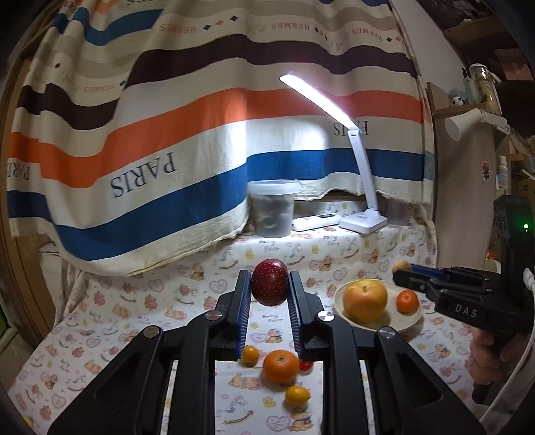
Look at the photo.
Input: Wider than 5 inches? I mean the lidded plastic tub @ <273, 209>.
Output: no
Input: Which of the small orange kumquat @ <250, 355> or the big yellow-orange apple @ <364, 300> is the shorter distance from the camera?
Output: The small orange kumquat.
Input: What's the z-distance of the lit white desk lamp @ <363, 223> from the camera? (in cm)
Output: 42.4 centimeters from the camera.
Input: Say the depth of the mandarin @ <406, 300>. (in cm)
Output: Approximately 32.0 centimeters.
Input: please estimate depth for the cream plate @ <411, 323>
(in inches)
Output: I'd say 11.1 inches.
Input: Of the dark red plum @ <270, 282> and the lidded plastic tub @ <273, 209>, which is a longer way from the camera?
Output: My answer is the lidded plastic tub.
